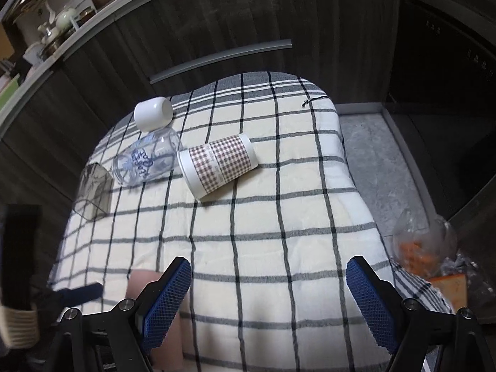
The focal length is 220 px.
1. Across, is the plaid paper cup bigger than 130mm? Reply YES or NO.
NO
2. Camera-to-plaid paper cup range (mm)?
About 260mm
3. how long is the plaid paper cup
I need it in mm.
About 93mm
